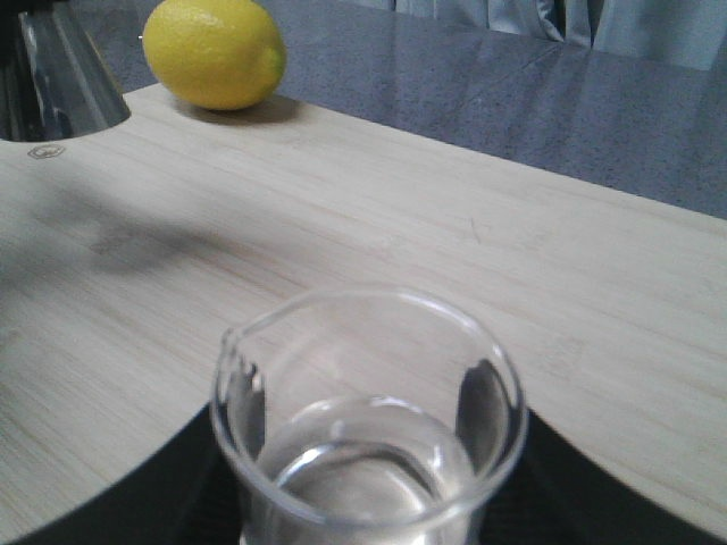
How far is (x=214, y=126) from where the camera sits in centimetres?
31.5

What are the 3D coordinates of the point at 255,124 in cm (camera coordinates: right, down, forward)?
(-6.5, -7.8, 32.1)

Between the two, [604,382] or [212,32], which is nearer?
[604,382]

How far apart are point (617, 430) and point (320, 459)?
8.8cm

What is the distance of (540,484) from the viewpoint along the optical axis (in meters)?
0.08

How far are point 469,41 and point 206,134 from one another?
13.65 inches

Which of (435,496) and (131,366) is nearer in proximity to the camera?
(435,496)

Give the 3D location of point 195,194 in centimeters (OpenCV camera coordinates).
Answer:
(-7.8, -3.0, 25.4)

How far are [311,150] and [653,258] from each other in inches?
6.73

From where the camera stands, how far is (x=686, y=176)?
0.32 metres

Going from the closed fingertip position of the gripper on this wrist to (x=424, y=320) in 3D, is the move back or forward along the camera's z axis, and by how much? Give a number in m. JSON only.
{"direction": "forward", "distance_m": 0.021}

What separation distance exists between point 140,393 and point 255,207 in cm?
10.7

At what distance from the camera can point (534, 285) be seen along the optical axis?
20.5 cm

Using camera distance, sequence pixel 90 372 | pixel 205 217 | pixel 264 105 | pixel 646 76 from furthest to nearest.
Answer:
pixel 646 76 → pixel 264 105 → pixel 205 217 → pixel 90 372

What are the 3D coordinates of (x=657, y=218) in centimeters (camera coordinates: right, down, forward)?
(12.7, -1.8, 24.7)

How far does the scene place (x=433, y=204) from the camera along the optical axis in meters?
0.25

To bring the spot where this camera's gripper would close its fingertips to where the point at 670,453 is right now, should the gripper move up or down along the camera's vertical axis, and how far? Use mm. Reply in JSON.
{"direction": "down", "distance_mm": 19}

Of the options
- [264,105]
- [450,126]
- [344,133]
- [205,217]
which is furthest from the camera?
[450,126]

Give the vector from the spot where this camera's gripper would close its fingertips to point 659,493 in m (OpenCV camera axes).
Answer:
(0.071, 0.025, 0.021)

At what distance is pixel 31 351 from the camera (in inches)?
6.86

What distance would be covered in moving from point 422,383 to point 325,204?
0.503 feet

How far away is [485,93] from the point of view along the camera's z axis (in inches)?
16.99

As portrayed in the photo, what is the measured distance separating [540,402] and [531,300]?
4.7cm

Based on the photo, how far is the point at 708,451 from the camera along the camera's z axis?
0.15 m

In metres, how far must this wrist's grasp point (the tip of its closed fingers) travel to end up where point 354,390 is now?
0.008

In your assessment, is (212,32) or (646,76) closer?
(212,32)

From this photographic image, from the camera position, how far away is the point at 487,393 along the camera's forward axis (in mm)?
103
